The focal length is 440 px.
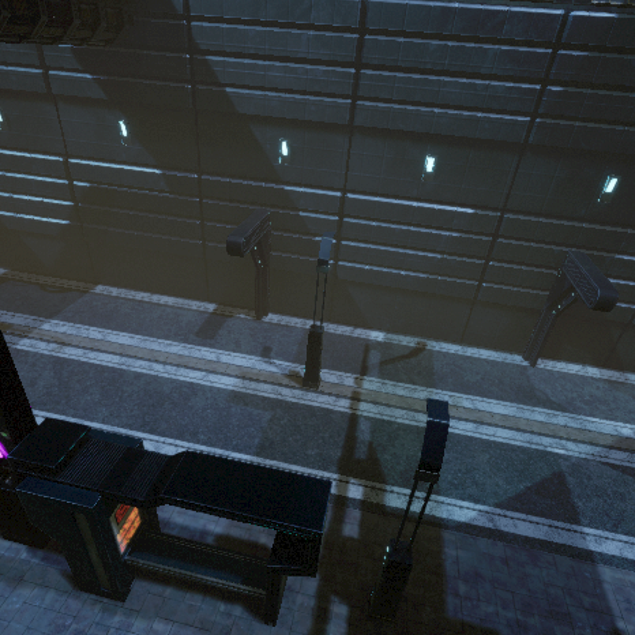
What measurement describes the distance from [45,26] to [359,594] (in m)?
17.0

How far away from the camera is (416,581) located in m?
10.2

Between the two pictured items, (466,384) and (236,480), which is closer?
(236,480)

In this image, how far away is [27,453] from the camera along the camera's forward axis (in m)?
7.88

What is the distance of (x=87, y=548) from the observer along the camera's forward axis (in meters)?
8.38

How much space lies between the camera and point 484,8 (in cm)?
1396

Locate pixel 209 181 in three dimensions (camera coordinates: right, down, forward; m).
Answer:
(-4.44, -5.46, 18.11)

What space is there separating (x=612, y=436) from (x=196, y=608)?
14.5 metres

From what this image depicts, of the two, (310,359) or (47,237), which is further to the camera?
(47,237)

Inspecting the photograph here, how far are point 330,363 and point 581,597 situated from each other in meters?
10.6

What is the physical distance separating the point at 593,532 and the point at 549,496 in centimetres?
132

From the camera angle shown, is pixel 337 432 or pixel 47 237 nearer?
pixel 337 432

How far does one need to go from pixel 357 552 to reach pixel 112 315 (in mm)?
14747

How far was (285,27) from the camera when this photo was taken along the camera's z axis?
602 inches

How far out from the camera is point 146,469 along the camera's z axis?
8.22 m

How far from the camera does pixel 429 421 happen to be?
23.1 feet

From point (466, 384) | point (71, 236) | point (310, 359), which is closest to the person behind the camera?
point (310, 359)

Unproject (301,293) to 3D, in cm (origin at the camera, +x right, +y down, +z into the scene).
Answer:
(-74, -102, 2004)

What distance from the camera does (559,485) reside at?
1320cm

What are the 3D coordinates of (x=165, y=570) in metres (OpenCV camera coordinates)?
(-3.29, 5.49, 9.01)

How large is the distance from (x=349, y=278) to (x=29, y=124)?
14.9m

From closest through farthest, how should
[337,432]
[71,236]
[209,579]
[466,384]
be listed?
[209,579] < [337,432] < [466,384] < [71,236]

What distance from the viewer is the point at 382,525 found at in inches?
452
